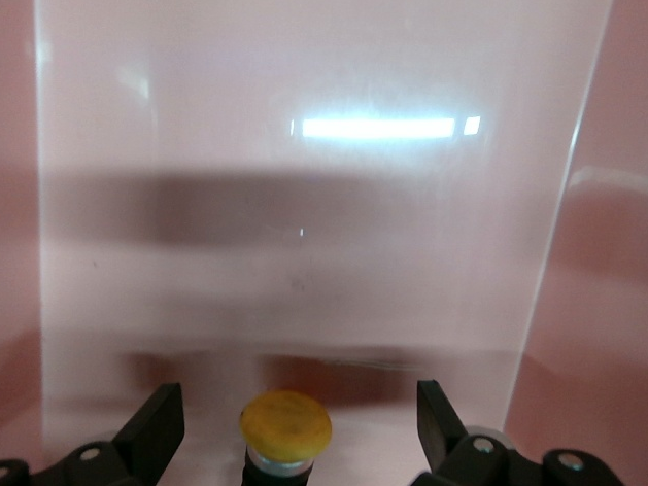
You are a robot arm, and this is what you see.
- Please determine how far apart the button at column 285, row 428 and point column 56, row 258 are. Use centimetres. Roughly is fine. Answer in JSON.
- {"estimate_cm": 12}
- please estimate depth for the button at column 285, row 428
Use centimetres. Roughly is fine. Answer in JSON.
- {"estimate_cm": 16}
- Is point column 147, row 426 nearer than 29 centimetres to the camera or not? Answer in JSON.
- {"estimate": true}
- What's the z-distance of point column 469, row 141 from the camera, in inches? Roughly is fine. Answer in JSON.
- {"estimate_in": 6}
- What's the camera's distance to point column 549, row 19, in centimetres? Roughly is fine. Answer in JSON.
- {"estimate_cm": 15}
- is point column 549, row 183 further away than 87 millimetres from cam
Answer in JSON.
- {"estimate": true}
